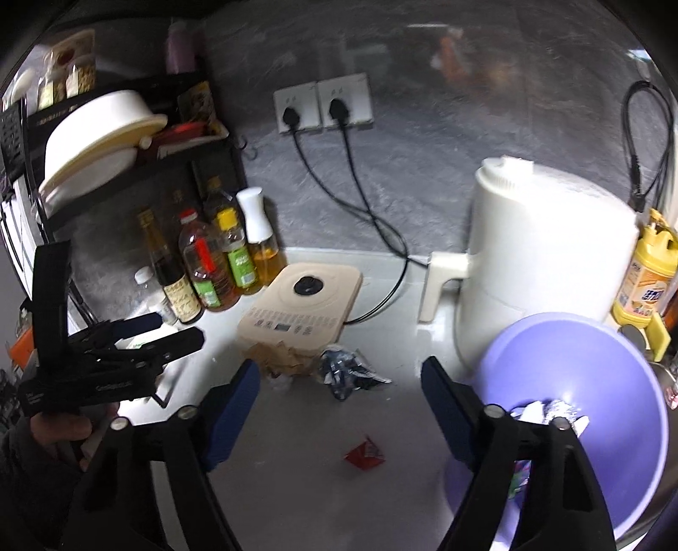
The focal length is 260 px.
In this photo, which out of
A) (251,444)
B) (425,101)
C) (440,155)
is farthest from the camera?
(440,155)

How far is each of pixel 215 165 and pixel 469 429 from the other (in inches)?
24.25

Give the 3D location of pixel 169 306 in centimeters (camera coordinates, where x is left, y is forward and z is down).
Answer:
(35.9, 46.8, 3.5)

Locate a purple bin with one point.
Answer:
(593, 381)

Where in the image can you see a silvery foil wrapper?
[348,371]

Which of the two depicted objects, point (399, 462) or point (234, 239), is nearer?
point (399, 462)

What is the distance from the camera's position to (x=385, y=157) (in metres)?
0.389

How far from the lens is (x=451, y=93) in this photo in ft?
0.928

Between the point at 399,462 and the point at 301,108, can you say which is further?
the point at 301,108

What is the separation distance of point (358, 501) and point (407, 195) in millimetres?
447

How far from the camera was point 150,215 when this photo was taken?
0.358 metres

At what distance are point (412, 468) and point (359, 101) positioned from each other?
505 mm

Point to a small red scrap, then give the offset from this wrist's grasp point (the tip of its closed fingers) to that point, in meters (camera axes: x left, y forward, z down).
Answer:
(364, 456), offset (-0.026, 0.117, 0.147)

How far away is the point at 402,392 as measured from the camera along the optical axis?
1.025 ft

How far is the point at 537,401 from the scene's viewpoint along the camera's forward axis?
191mm

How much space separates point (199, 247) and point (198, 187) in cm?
22.5

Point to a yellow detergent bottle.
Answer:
(644, 276)

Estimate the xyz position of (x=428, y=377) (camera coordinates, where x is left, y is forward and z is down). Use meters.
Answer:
(-0.038, 0.102, 0.037)

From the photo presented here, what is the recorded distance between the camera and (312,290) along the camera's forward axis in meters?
0.470

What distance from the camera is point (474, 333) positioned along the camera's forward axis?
287 millimetres

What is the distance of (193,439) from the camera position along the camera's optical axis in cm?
6.1
